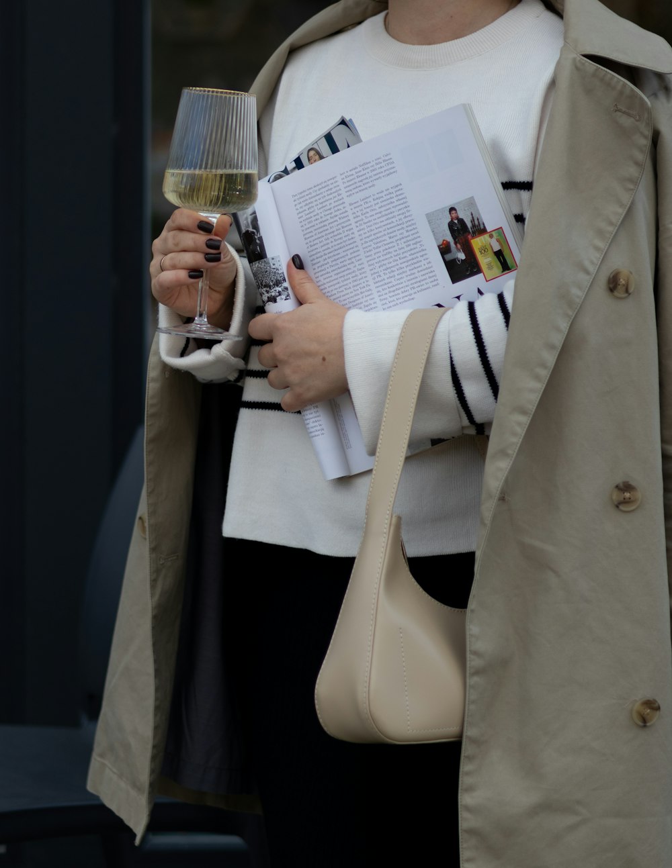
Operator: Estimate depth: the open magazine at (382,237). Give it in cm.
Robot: 148.8 cm
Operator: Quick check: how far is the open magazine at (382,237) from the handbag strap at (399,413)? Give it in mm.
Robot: 190 mm
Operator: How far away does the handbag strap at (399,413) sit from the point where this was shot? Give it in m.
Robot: 1.387 m
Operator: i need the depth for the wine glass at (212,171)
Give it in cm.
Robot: 149.5 cm
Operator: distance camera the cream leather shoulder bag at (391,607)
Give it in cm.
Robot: 134.1 cm
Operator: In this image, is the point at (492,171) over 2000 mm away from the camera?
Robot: Nope
